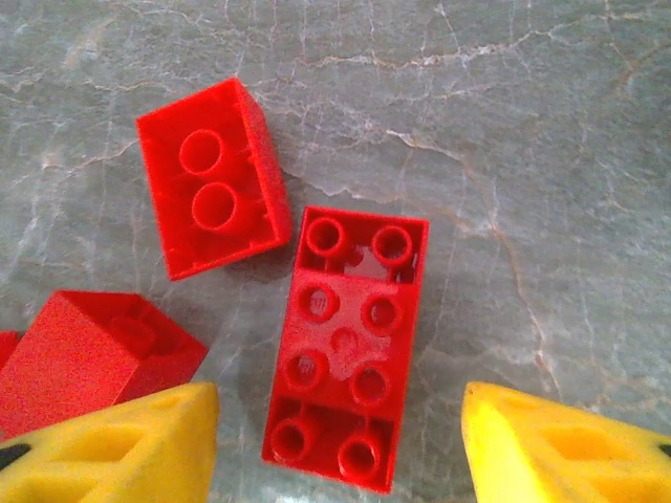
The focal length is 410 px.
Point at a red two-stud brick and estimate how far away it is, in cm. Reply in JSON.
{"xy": [96, 350], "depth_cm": 9.6}
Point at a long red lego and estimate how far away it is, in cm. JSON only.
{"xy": [346, 346], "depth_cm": 9.6}
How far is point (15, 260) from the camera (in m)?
0.144
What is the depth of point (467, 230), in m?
0.114
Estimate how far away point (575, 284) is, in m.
0.107
